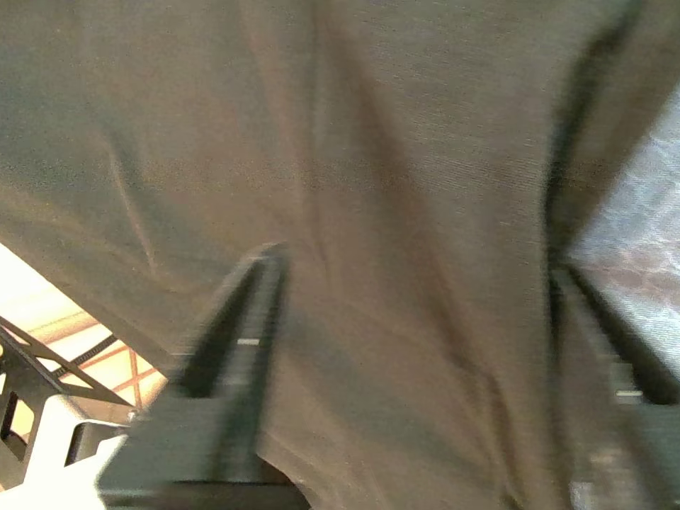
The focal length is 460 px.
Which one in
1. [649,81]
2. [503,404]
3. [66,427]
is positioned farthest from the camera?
[66,427]

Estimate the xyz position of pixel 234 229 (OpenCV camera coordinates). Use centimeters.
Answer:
(-4.0, -1.0, 17.6)

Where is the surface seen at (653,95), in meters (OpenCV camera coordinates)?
(0.070, -0.036, 0.096)

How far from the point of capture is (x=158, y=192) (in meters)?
0.187

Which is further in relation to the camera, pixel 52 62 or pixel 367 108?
pixel 52 62

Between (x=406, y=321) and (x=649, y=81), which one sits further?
(x=406, y=321)

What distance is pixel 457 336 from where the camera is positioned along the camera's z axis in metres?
0.137

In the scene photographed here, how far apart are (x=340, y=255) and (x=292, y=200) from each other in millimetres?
25

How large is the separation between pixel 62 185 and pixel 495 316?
0.195 metres

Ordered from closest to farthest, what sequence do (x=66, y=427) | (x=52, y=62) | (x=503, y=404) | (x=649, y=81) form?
(x=649, y=81) → (x=503, y=404) → (x=52, y=62) → (x=66, y=427)

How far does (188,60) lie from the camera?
161 millimetres

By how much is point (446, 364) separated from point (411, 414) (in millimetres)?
28

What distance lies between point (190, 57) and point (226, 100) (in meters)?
0.020

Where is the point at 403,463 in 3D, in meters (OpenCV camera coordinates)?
(0.023, 0.076, 0.164)

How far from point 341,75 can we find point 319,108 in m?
0.012

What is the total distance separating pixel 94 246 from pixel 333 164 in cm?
13.6

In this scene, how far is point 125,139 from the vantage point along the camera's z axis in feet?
0.619

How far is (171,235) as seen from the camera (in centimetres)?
19.2

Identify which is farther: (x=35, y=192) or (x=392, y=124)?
(x=35, y=192)

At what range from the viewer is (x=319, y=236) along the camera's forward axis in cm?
15.5

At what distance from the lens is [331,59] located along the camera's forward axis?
0.426ft

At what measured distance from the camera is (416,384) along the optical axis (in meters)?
0.154

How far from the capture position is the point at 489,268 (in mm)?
120
